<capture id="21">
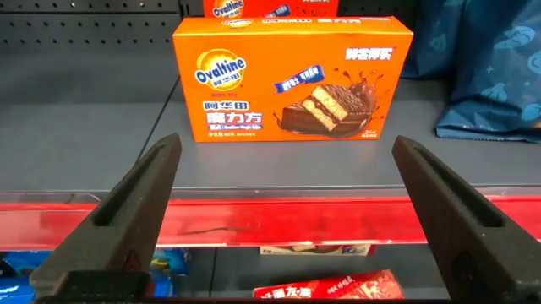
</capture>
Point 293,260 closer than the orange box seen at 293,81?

no

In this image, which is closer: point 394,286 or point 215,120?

point 215,120

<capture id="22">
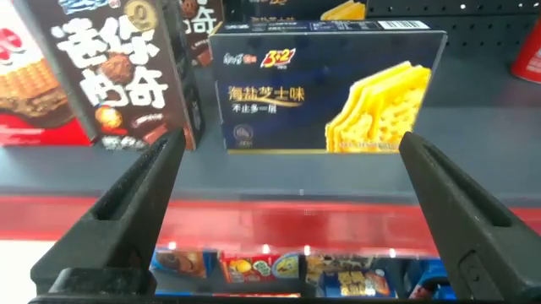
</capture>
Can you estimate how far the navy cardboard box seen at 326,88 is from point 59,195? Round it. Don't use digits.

twenty-three centimetres

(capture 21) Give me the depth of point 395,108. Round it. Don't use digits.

thirty-two centimetres

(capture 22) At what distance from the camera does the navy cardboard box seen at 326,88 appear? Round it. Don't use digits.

twenty-one centimetres

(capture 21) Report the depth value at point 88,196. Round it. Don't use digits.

twenty-three centimetres

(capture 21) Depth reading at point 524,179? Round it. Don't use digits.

twenty-four centimetres

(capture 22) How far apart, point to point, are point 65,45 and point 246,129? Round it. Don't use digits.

fifteen centimetres

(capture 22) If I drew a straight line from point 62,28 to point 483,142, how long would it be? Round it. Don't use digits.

thirty-six centimetres

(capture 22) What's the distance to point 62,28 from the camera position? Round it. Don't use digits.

nineteen centimetres

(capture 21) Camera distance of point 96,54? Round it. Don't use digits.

forty-three centimetres

